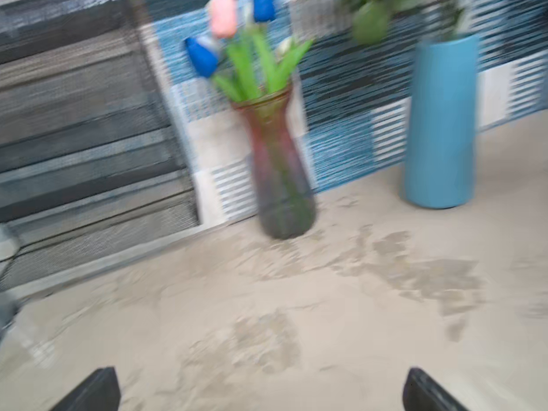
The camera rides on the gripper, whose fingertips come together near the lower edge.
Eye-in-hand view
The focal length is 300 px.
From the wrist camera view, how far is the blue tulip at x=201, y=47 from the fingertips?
~35.3 cm
